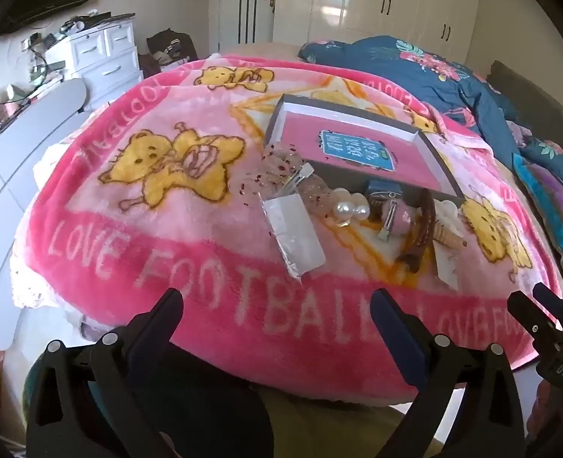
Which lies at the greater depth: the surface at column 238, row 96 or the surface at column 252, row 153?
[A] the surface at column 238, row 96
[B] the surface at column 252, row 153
A
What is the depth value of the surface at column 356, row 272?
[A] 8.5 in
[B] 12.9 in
A
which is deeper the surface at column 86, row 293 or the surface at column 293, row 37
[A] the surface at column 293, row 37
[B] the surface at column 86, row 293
A
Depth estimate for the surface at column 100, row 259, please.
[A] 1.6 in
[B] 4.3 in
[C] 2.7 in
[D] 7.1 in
D
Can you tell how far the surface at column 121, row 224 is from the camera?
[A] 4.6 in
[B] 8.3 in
B
